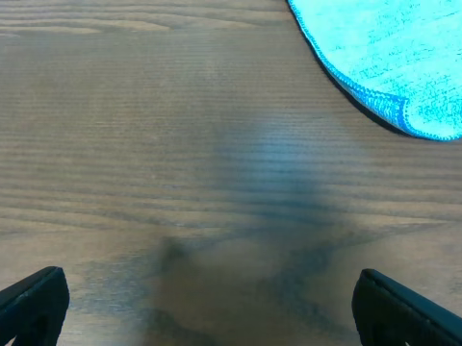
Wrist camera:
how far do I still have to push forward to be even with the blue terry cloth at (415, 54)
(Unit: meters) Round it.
0.18 meters

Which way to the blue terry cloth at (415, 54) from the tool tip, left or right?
right

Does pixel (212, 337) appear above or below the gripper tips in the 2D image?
below

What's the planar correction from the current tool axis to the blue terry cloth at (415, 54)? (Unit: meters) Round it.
0.16 meters right / 0.05 meters up

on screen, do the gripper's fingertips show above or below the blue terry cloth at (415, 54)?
below

